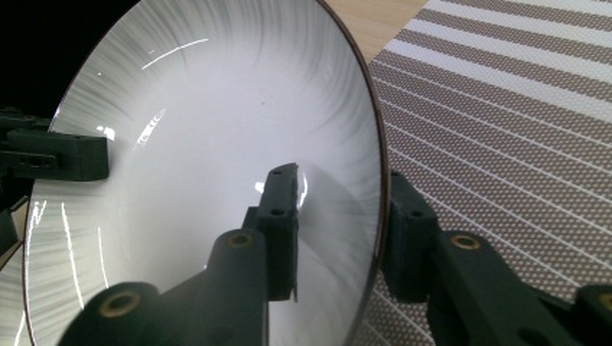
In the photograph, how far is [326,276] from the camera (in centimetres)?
9.2

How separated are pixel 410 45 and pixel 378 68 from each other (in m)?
0.027

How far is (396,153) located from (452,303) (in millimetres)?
116

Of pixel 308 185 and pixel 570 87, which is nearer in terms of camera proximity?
pixel 308 185

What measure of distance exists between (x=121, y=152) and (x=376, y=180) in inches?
5.87

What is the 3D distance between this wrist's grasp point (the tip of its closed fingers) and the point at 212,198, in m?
0.065

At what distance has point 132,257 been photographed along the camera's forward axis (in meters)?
0.162

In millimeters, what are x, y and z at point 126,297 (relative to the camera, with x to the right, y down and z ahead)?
(-32, 22, 55)

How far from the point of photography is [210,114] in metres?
0.156

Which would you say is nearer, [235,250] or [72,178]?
[235,250]

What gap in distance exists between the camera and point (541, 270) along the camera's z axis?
12.3 centimetres

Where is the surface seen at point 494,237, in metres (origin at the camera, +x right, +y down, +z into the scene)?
(0.081, 0.028, 0.134)

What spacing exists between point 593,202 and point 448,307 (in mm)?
112

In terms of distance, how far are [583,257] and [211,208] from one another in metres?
0.156

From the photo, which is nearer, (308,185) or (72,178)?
(308,185)

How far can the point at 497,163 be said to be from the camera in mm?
150

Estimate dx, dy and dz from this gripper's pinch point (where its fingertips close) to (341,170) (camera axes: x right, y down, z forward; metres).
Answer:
(0.002, -0.007, -0.017)

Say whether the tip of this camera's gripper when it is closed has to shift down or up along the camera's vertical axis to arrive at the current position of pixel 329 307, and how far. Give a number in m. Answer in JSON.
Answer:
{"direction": "down", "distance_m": 0.032}

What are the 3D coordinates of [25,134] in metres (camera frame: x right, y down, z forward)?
(-0.129, -0.017, 0.144)

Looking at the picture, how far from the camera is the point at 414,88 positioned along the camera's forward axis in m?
0.189

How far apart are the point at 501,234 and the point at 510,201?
0.017m

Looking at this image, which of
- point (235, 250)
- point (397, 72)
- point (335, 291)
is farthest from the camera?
point (397, 72)

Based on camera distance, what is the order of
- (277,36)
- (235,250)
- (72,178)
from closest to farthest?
1. (235,250)
2. (277,36)
3. (72,178)

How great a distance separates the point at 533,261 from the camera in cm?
12.5

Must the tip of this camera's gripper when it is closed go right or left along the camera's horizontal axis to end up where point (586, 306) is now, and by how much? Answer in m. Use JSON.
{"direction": "right", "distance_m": 0.039}

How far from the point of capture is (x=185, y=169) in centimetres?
16.2

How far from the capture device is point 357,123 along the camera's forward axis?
0.091 meters
